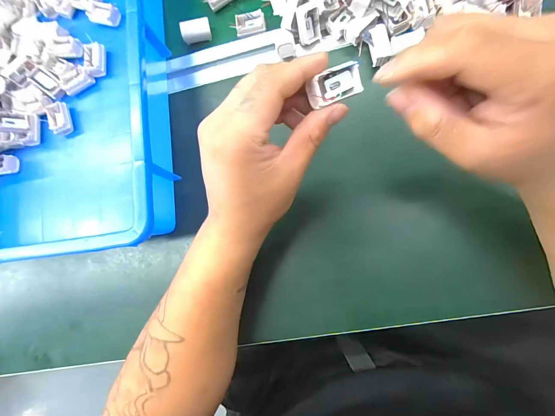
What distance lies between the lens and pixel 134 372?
0.803ft

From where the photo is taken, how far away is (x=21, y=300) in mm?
356

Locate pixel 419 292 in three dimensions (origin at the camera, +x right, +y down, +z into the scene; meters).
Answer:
(0.147, 0.088, 0.297)

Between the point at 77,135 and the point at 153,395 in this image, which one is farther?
the point at 77,135

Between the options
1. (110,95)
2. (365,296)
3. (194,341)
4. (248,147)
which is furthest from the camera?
(110,95)

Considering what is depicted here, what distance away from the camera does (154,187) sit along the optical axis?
254 millimetres

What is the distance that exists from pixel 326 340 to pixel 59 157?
1.321 ft

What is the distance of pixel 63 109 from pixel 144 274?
0.724 feet

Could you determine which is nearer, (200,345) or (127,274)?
(200,345)

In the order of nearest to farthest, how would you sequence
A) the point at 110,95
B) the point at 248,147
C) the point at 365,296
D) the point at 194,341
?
the point at 248,147 < the point at 194,341 < the point at 365,296 < the point at 110,95

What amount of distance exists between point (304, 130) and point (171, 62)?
0.793 ft

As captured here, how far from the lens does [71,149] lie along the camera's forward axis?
1.148 ft

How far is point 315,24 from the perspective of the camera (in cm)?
30.4

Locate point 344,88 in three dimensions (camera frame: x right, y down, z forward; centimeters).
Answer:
(4.6, -8.2, 19.6)

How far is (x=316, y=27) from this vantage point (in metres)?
0.306

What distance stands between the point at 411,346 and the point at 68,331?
1.350 ft

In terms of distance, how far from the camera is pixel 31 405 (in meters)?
1.580

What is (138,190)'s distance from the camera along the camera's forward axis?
241 mm

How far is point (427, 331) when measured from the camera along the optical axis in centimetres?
33.7

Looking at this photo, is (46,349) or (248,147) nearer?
(248,147)

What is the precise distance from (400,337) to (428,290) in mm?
88

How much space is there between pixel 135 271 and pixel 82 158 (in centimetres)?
15.4

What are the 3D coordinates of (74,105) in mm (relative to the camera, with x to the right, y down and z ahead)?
(-245, -124, 347)
